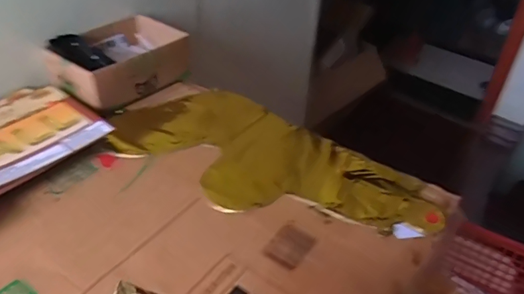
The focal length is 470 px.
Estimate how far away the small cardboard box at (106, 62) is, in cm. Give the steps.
Edges: (52, 81), (188, 39)
True span: about 22.2 cm
Span in the image = sqrt((188 - 52)^2 + (81 - 39)^2) = 142 px
Distance from the camera = focal length * true span / span in the image = 470 * 22.2 / 142 = 73.5 cm
